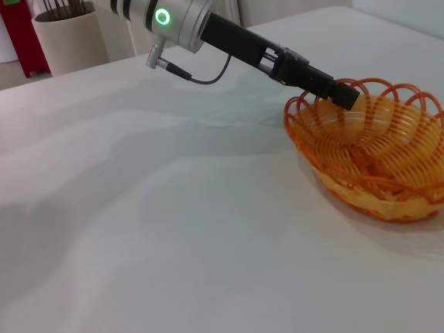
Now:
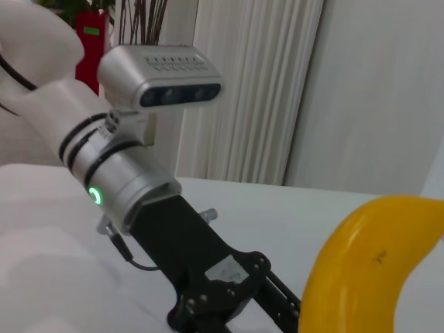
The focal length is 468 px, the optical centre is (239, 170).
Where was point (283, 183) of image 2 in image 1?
hidden
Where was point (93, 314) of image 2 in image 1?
[101, 155]
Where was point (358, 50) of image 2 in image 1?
out of view
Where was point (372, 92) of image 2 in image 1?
out of view
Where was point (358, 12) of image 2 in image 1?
out of view
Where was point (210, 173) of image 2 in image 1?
hidden
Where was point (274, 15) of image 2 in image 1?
out of view
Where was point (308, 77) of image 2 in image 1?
out of view
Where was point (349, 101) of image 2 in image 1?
out of view
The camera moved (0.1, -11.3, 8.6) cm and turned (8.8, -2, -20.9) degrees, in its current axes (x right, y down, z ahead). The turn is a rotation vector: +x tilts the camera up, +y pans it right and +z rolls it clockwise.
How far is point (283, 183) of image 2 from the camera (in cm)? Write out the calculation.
Match in image 1: hidden, so can't triangulate
Depth by eye ≈ 206.5 cm
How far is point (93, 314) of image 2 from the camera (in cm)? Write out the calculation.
Match in image 1: (101, 155)
Lens distortion: small
Without the rotation = (101, 155) rotated by (-8.8, 2, 20.9) degrees = (120, 180)
Disparity in y = 180 − 314 = -134 px
Pixels from centre = 180 − 170 = 10 px
Depth = (focal length × move down − pixels from centre × move ahead) / disparity = (468 × (-11.3) − 10 × 8.6) / (-134) = (-5288.4 − 86) / (-134) = -5374.4 / (-134) = 40.1 cm
